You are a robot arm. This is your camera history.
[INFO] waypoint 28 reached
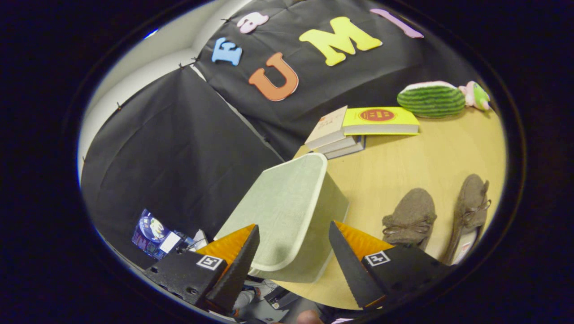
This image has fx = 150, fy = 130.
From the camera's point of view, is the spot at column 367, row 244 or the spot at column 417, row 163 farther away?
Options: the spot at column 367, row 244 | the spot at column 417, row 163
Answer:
the spot at column 417, row 163
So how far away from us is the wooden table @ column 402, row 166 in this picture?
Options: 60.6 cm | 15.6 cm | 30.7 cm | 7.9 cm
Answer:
30.7 cm
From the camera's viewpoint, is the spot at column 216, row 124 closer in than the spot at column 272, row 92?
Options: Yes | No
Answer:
No
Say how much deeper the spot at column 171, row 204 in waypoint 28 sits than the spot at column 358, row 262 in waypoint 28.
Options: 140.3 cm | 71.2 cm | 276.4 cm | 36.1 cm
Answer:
71.2 cm
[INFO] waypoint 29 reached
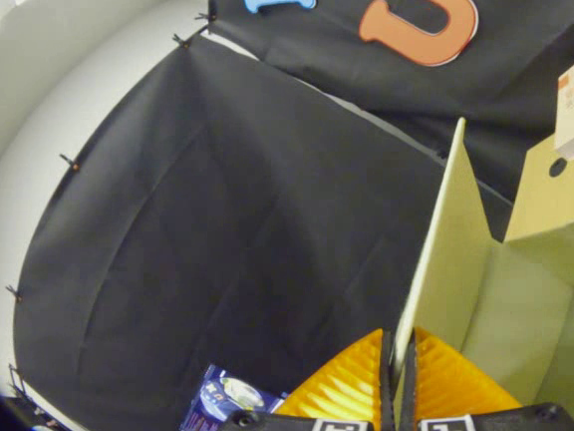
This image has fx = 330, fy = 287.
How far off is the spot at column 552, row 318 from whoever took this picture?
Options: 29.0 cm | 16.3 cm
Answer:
29.0 cm
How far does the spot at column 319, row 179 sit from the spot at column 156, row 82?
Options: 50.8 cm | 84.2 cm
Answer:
84.2 cm
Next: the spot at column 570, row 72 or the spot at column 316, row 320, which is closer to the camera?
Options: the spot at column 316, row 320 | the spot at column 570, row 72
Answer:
the spot at column 570, row 72
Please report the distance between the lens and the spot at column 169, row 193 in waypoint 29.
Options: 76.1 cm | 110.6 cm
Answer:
110.6 cm
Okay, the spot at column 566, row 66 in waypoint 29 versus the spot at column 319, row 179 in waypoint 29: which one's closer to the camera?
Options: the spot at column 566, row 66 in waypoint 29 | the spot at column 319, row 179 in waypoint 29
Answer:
the spot at column 566, row 66 in waypoint 29
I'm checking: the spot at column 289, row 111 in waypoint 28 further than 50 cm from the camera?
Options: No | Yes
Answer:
Yes
